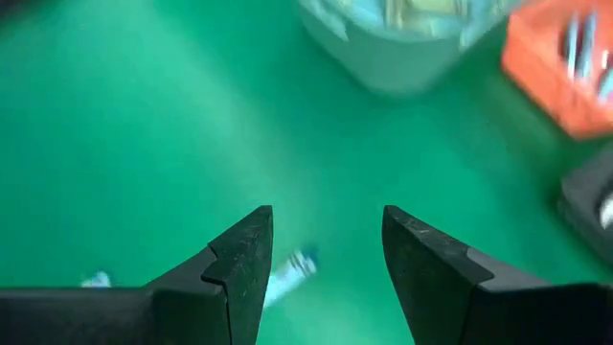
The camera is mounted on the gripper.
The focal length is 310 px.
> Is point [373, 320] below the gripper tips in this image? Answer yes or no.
yes
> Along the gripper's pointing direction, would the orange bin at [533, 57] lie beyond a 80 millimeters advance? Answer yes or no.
yes
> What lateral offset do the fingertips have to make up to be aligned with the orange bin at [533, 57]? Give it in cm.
16.4 right
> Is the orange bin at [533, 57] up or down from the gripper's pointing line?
up
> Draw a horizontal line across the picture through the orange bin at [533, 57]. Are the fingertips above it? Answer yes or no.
no
